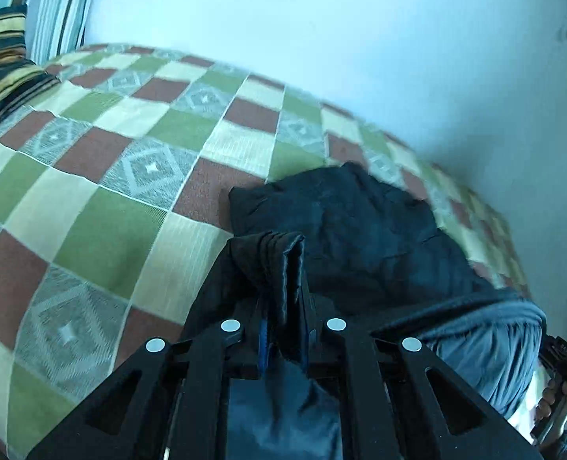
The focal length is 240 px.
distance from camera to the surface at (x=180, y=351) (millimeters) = 69
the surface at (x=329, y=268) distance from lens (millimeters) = 240
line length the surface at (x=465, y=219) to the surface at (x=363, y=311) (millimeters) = 543
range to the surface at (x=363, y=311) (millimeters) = 223
